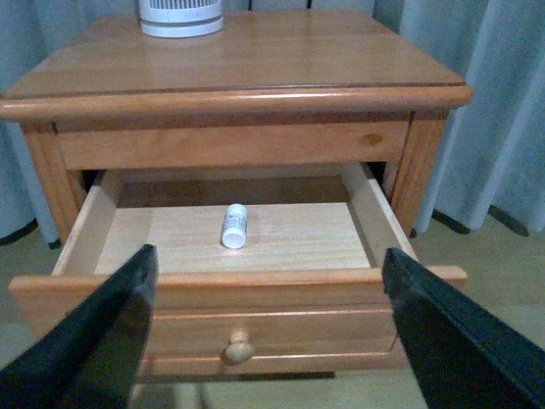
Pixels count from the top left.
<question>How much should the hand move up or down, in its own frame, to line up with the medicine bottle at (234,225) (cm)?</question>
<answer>22.2 down</answer>
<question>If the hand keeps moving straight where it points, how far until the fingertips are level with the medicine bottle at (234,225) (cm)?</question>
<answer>31.4</answer>
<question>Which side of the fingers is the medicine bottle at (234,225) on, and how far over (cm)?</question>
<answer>0.4 left</answer>
